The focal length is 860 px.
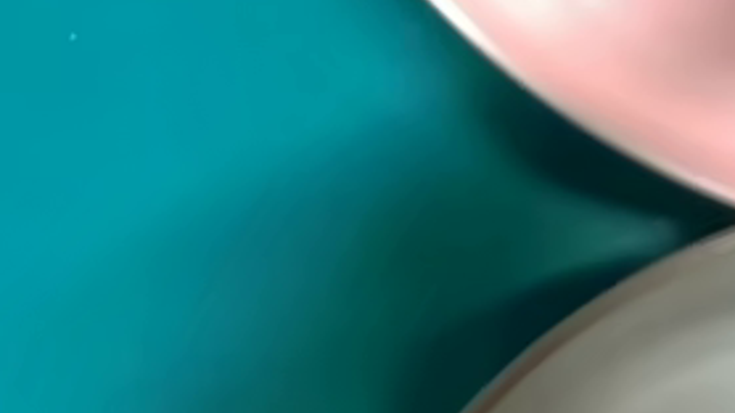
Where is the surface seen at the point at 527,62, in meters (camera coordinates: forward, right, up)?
(0.101, 0.019, 0.017)

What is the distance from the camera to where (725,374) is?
0.343ft

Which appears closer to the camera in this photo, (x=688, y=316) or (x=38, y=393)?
(x=688, y=316)

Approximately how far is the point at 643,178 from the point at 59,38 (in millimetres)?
87

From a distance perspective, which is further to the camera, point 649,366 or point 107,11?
point 107,11

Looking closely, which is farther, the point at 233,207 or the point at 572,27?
the point at 233,207

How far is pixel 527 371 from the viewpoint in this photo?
10.8cm

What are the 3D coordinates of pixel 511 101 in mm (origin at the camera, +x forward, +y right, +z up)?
(122, 20, 14)

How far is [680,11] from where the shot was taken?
10.8cm

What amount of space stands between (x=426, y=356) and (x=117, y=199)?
0.051m

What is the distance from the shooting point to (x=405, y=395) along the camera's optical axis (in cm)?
12.2

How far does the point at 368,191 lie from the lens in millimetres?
125

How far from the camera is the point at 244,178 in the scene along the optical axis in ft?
0.419

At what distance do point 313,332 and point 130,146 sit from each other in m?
0.038

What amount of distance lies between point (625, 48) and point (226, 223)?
0.061 meters

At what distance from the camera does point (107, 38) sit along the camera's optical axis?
13.2 cm

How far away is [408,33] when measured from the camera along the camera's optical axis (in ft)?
0.411

